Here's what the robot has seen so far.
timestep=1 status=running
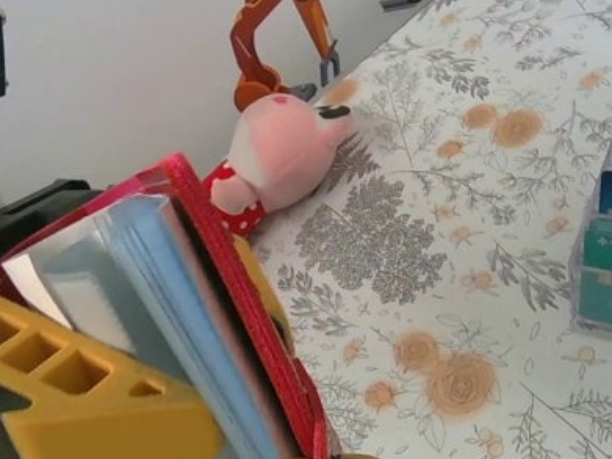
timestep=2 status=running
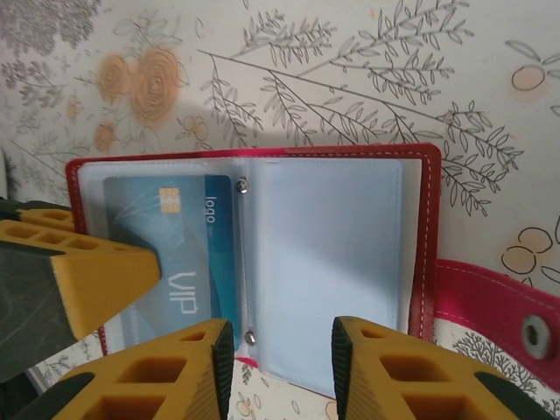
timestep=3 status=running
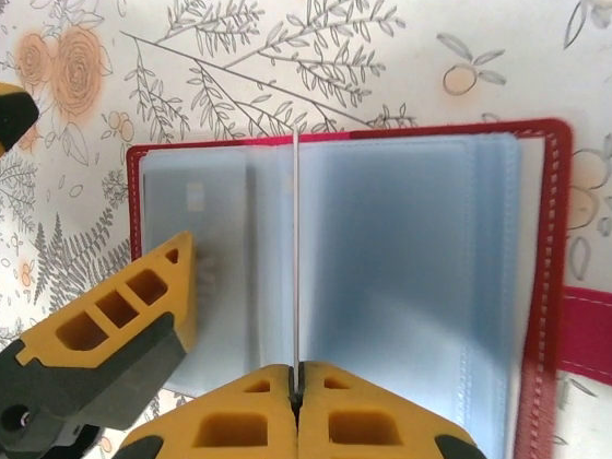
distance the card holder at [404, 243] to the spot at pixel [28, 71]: 22.7 cm
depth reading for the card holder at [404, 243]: 12.5 cm
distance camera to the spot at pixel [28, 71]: 22.9 cm
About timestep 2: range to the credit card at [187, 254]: 14.9 cm
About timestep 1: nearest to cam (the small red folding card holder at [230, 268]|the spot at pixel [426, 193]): the small red folding card holder at [230, 268]
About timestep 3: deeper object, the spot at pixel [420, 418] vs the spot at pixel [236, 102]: the spot at pixel [236, 102]
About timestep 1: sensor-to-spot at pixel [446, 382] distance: 39.1 cm
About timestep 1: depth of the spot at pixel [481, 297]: 41.7 cm
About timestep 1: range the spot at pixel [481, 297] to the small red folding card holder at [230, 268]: 34.6 cm
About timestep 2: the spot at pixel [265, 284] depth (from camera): 14.8 cm
